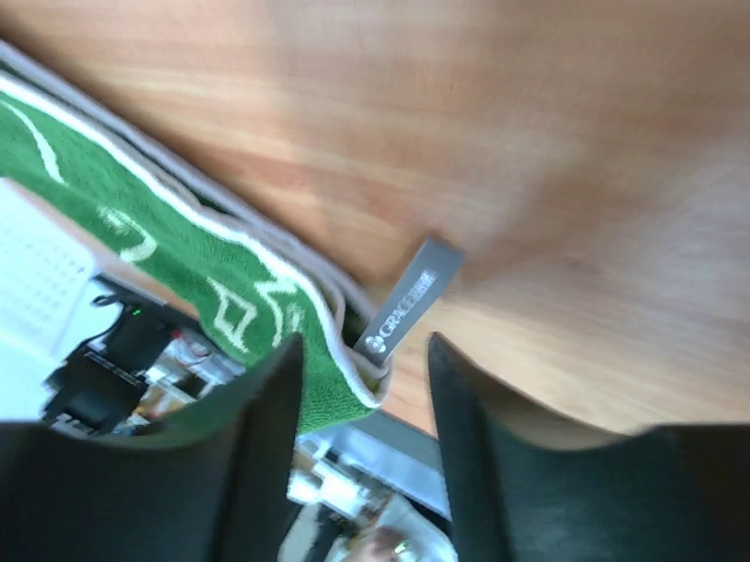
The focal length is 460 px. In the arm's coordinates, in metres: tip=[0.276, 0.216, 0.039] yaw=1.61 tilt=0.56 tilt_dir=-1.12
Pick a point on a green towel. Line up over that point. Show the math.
Green towel: pixel (251, 295)
Where the gripper would land: (380, 318)
Error right in the picture: about -0.069 m
Error up in the picture: about -0.052 m, after correcting for the viewing angle (in raw pixels, the point is above the landing spot)
Picture right, in the arm's axes = (cos(yaw), sin(yaw)) = (cos(1.61), sin(1.61)) = (-0.039, 0.999)
Picture up, in the arm's axes = (-sin(yaw), cos(yaw)) = (-0.999, -0.039)
Move = error right * picture right + error up * picture up = -0.069 * (-0.039, 0.999) + (-0.052) * (-0.999, -0.039) = (0.055, -0.067) m
Goal = tip + move = (0.276, 0.216) + (0.055, -0.067) = (0.331, 0.149) m
Length of the move = sqrt(0.055^2 + (-0.067)^2) = 0.087 m
Lined up before the move (within 0.02 m)? 0.087 >= 0.02, so no
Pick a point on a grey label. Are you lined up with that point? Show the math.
Grey label: pixel (430, 272)
Where the gripper would land: (380, 318)
Error right in the picture: about 0.011 m
Error up in the picture: about 0.024 m
Picture right, in the arm's axes = (cos(yaw), sin(yaw)) = (cos(1.61), sin(1.61)) = (-0.039, 0.999)
Picture up, in the arm's axes = (-sin(yaw), cos(yaw)) = (-0.999, -0.039)
Move = error right * picture right + error up * picture up = 0.011 * (-0.039, 0.999) + 0.024 * (-0.999, -0.039) = (-0.024, 0.010) m
Goal = tip + move = (0.276, 0.216) + (-0.024, 0.010) = (0.252, 0.226) m
Length of the move = sqrt((-0.024)^2 + 0.010^2) = 0.026 m
Lined up (within 0.02 m)? 0.026 >= 0.02, so no
